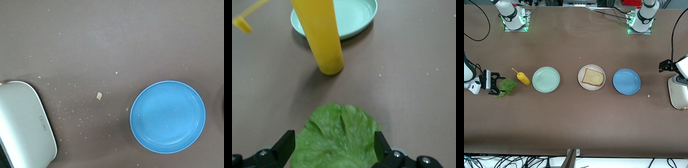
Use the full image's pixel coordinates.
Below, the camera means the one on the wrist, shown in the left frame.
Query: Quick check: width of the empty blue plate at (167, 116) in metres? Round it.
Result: 0.20 meters, roughly.
